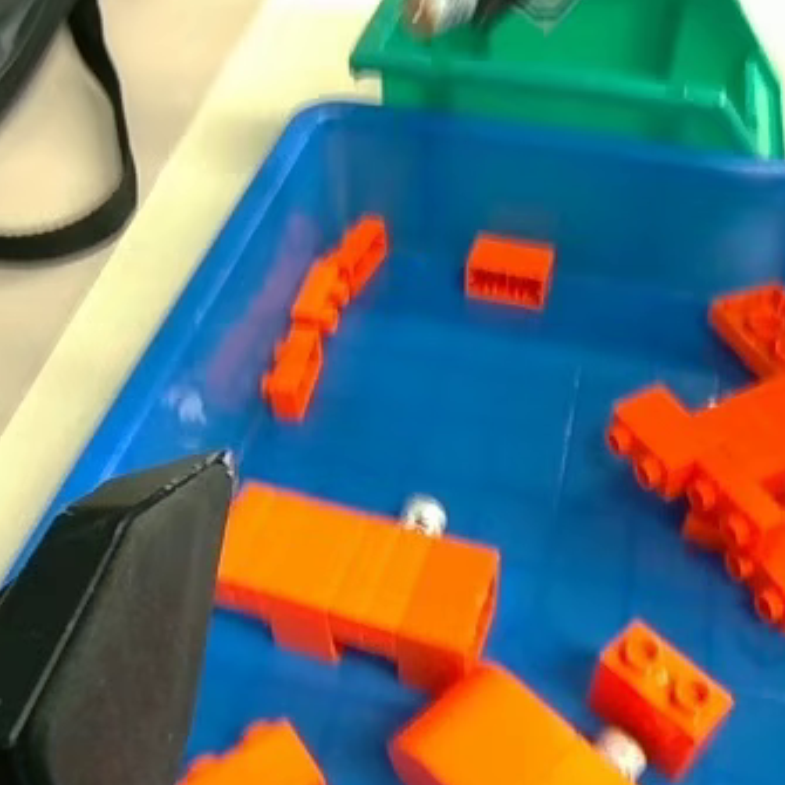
[request] Test: the squarish orange block at pixel (647, 692) width greater than 0.48 inches?
(A) No
(B) Yes
[reply] (B)
[request] I'd like the distance from the camera to the squarish orange block at pixel (647, 692).
(A) 5.3 inches
(B) 3.3 inches
(C) 2.1 inches
(D) 8.4 inches
[reply] (D)
